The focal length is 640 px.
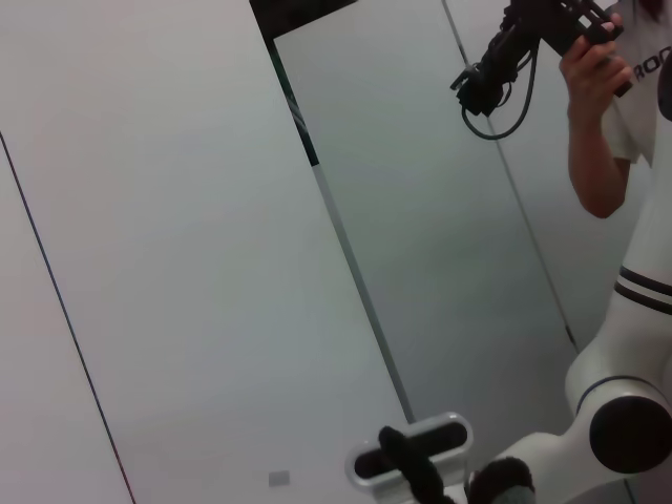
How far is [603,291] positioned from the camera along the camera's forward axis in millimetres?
1343

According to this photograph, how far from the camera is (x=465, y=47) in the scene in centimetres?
135.8

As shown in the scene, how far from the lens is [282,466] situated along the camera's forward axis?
0.88 m

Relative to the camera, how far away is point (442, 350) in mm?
1350

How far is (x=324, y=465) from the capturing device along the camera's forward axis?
883 millimetres

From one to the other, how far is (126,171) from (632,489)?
1.21 metres

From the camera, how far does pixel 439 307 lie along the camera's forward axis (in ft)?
4.43

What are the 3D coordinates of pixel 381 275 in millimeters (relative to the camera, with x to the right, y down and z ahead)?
(112, 44, 1358)

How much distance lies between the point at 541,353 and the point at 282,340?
690mm

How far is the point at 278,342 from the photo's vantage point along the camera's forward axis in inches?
34.69

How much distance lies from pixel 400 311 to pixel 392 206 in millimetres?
224

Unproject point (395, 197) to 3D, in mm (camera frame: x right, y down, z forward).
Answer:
(141, -122, 1360)

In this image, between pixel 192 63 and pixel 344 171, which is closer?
pixel 192 63

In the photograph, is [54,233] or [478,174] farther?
[478,174]

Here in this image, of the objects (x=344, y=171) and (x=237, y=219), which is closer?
(x=237, y=219)

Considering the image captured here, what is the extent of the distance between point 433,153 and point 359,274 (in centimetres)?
30.0

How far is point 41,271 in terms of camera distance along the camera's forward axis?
0.84m
